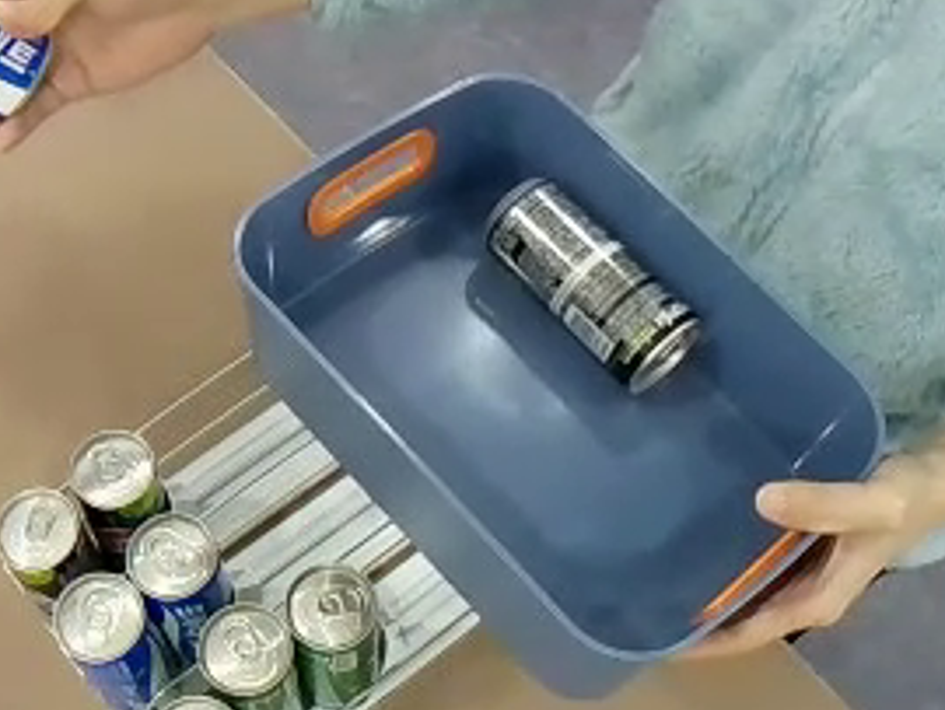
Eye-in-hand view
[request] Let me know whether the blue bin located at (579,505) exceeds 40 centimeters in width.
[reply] No
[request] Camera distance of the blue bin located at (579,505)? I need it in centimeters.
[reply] Roughly 62 centimeters
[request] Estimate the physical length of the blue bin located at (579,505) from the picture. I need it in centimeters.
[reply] Roughly 29 centimeters
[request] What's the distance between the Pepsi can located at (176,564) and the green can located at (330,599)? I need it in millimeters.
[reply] Roughly 88 millimeters
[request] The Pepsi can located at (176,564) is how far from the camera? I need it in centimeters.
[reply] Roughly 67 centimeters
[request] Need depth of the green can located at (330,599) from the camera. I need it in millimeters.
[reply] Roughly 673 millimeters
